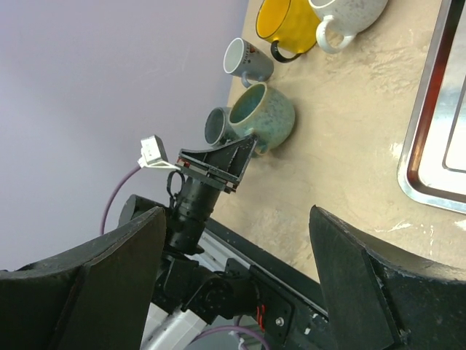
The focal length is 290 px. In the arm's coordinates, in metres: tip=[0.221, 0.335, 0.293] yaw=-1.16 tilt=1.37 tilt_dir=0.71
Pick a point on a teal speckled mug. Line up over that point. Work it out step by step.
Teal speckled mug: at (263, 112)
Where the gripper would land: (456, 244)
Gap right in the picture ≈ -0.189 m
Gap up in the picture ≈ 0.221 m
Picture right, in the arm's axes = (cos(yaw), sin(yaw)) = (cos(-1.16), sin(-1.16)) = (0.399, -0.917)
Picture up, in the arm's axes = (-sin(yaw), cos(yaw)) = (0.917, 0.399)
Move = gap right × picture right + gap up × picture up = -0.189 × (0.399, -0.917) + 0.221 × (0.917, 0.399) = (0.127, 0.261) m
New position = tip + move = (0.221, 0.335) + (0.127, 0.261) = (0.348, 0.596) m
Length of the move = √(0.127² + 0.261²) = 0.290 m
Lined up to begin with (within 0.02 m)? 0.290 ≥ 0.02, so no
